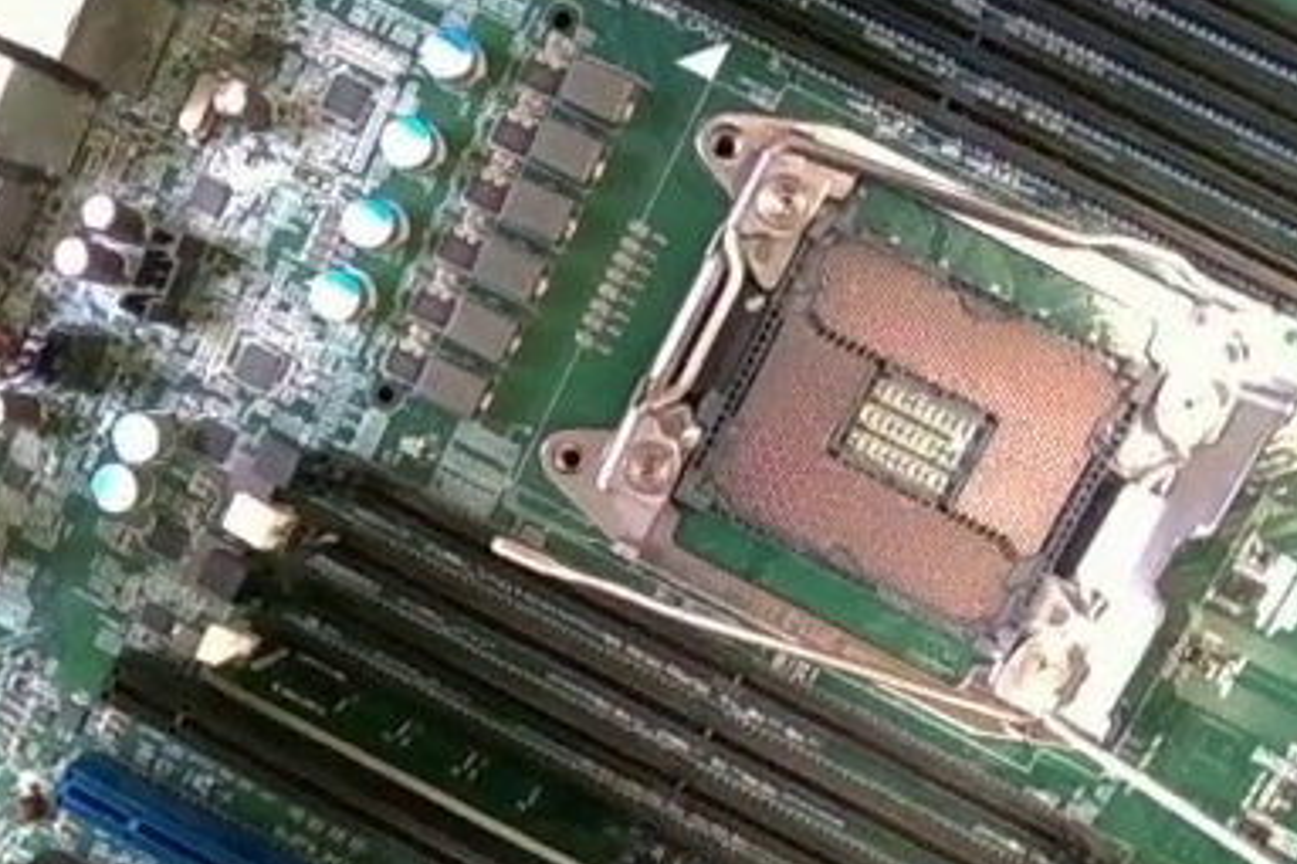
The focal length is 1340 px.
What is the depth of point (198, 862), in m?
0.223
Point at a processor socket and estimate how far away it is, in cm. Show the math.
Position in the image: (899, 438)
Opposite edges: (740, 352), (1080, 511)
Size in pixels = √((1080 - 740)² + (511 - 352)²) = 375 px
Physical size ≈ 5.9 cm
Depth = focal length · physical size / size in pixels = 1340 · 5.9 / 375 = 21.1 cm
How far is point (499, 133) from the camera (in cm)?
21.4
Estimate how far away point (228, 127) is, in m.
0.220
